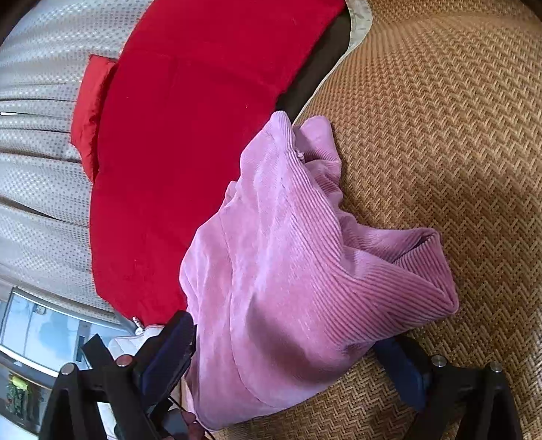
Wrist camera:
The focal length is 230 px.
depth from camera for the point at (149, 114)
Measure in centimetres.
About 47.4 centimetres.
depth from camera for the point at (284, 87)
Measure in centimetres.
About 41.1 centimetres.
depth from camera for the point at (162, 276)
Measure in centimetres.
About 66.4 centimetres.
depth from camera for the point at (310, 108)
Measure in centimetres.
About 38.1 centimetres.
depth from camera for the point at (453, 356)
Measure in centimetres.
About 7.8 centimetres.
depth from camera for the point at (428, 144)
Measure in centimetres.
About 14.0 centimetres.
